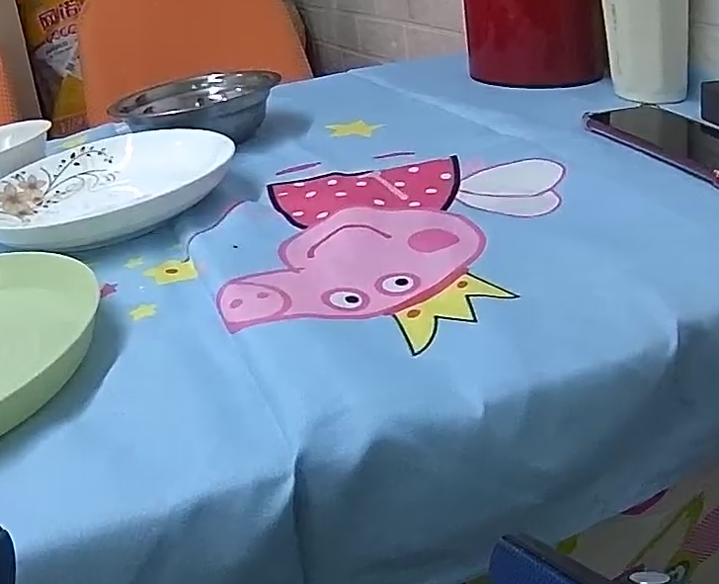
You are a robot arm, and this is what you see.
Prompt: Can you tell how far the phone at (x=686, y=147) is from the camera in cm? Reply in plain English.
Response: The phone at (x=686, y=147) sits about 45.8 cm away.

Prompt: how much further is the white cup at (x=647, y=14) than the point at (x=82, y=426) from the cam
I need it in cm. Reply in plain English.
Response: Looks like 29.2 cm.

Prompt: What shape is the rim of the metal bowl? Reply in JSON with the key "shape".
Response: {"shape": "round"}

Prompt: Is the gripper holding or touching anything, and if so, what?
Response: The gripper doesn't appear to be holding or touching anything.

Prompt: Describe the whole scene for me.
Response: A table is covered with a light blue cloth printed with a pink cartoon pig wearing a yellow crown. Dishes and a metal bowl sit on the left, while a red container, a pale cup and a phone are toward the back and right. An orange chair back and a pale brick wall are behind the table.

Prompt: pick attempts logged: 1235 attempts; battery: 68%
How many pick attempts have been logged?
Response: 1235 attempts

